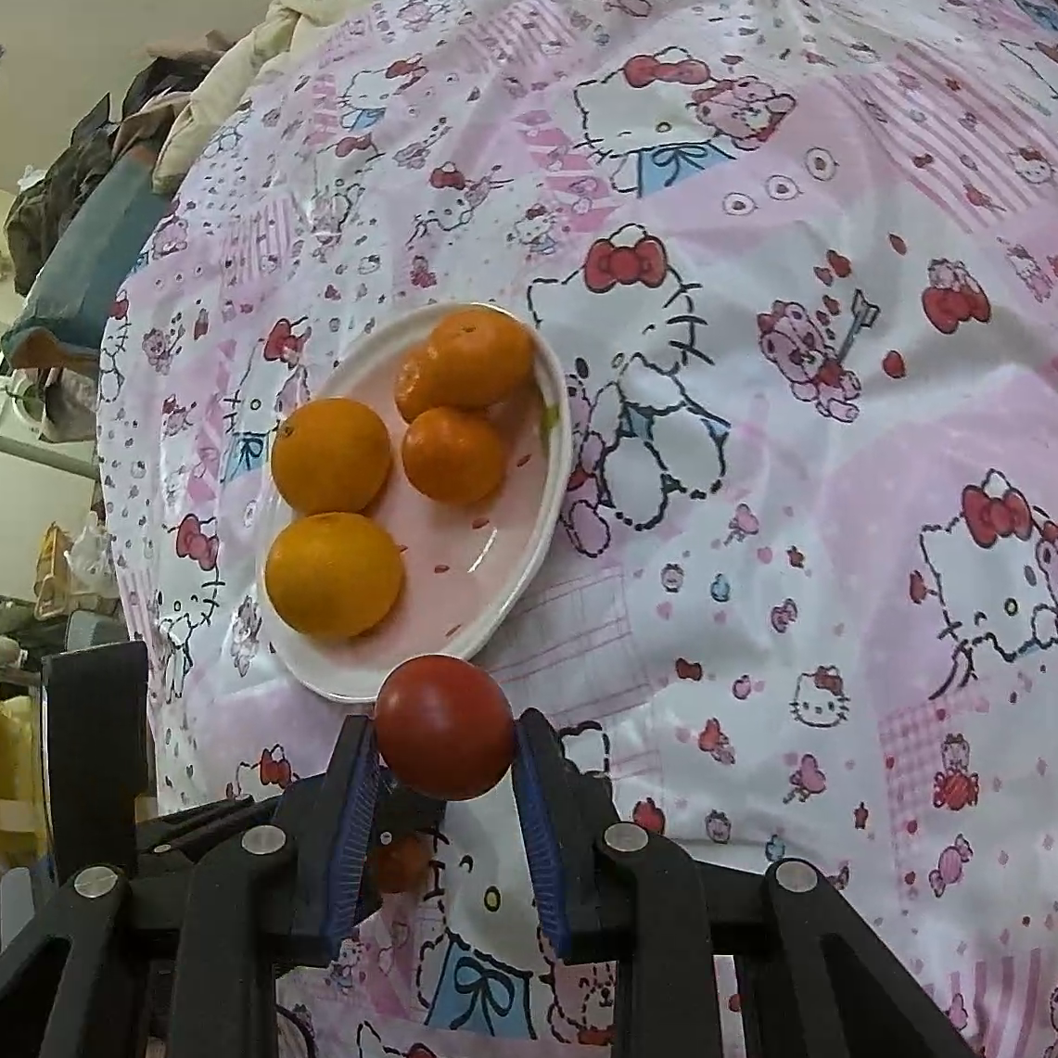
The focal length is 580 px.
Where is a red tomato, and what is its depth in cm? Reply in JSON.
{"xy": [444, 721], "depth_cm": 10.8}
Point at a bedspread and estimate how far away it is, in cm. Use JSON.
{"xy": [856, 252], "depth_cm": 14.2}
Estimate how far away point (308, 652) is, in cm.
27.4
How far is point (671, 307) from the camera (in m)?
0.187
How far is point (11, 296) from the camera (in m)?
2.048
